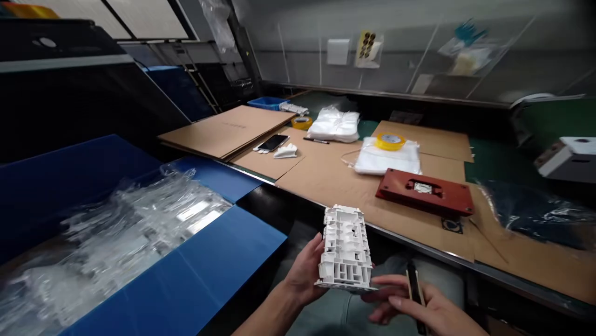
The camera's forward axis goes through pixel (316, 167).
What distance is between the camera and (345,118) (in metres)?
0.730

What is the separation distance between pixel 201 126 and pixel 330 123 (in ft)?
2.277

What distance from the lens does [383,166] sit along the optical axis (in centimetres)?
54.0

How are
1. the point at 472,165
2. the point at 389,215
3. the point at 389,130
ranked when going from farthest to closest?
the point at 389,130 → the point at 472,165 → the point at 389,215

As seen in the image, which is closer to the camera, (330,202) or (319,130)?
(330,202)

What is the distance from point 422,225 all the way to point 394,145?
1.326ft

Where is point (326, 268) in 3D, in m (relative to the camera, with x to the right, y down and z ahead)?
(0.015, 0.209, 0.233)

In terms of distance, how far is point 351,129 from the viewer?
664mm

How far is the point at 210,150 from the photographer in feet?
1.977

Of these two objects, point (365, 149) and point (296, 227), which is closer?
point (365, 149)

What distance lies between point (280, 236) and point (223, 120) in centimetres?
88.1

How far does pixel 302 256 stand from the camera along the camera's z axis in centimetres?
25.7

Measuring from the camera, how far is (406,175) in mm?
440

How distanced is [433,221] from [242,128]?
3.066ft

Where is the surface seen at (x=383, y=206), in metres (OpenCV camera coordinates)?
(0.189, 0.148, 0.424)

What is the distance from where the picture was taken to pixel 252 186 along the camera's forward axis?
1.807ft

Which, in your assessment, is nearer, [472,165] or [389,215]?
[389,215]

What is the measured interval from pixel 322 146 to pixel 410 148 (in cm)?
36.5

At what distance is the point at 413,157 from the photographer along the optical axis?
57.4 centimetres

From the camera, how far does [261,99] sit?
1059mm

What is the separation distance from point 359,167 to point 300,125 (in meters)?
0.453

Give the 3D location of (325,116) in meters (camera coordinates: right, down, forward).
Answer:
(0.045, -0.356, 0.788)

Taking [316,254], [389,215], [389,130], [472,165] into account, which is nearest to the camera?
[316,254]
